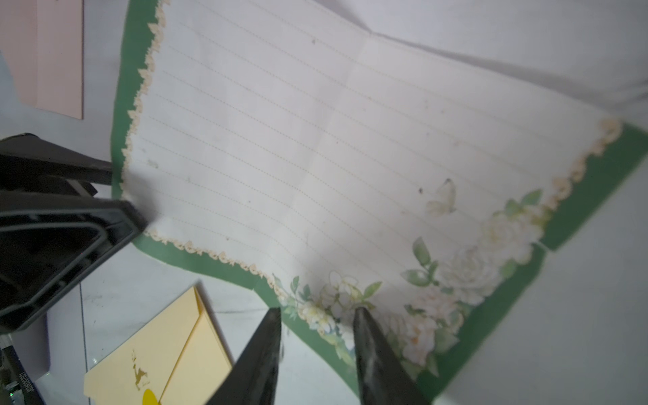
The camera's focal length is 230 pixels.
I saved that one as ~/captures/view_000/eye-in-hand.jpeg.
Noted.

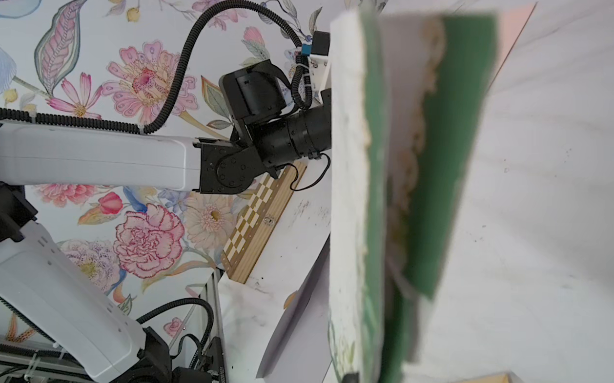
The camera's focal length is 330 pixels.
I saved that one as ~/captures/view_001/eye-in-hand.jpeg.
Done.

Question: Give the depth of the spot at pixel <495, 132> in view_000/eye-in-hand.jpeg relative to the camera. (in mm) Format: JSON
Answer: {"answer_mm": 72}

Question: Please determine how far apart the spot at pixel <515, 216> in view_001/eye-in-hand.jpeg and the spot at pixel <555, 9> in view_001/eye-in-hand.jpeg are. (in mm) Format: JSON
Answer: {"answer_mm": 217}

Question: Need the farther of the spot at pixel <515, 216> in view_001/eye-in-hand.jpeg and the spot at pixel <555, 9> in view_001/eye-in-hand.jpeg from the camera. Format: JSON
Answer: {"answer": "spot at pixel <555, 9> in view_001/eye-in-hand.jpeg"}

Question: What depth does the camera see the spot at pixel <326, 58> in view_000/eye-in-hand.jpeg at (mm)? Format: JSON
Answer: {"answer_mm": 92}

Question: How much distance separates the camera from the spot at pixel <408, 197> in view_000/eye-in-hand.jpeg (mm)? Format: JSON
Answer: {"answer_mm": 85}

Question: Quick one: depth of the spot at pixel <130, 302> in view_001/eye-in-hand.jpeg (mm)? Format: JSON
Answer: {"answer_mm": 804}

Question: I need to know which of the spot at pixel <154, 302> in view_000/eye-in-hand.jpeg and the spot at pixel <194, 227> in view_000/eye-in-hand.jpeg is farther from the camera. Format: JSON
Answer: {"answer": "spot at pixel <154, 302> in view_000/eye-in-hand.jpeg"}

